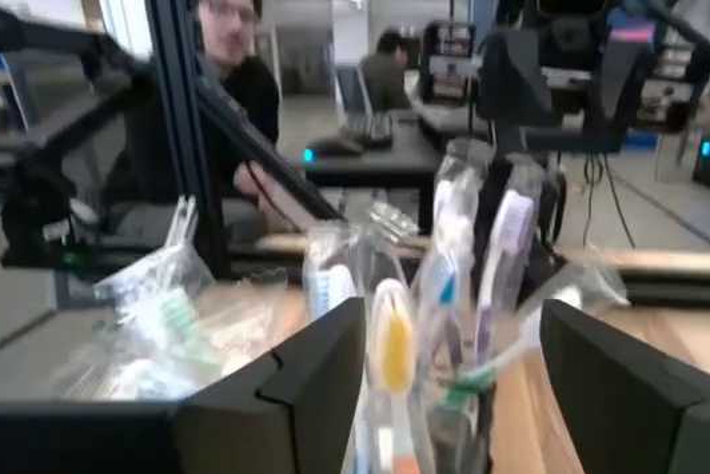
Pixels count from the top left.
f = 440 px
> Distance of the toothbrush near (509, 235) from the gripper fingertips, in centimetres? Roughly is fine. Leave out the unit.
13
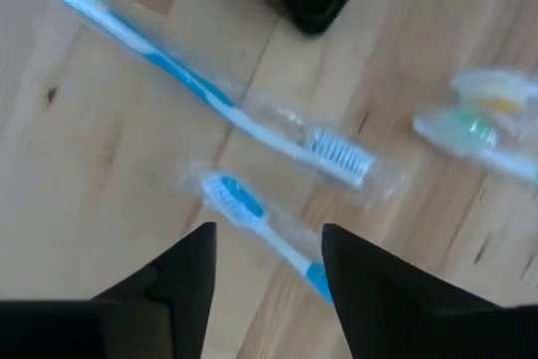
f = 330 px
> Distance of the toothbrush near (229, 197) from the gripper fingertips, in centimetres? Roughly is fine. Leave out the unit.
4
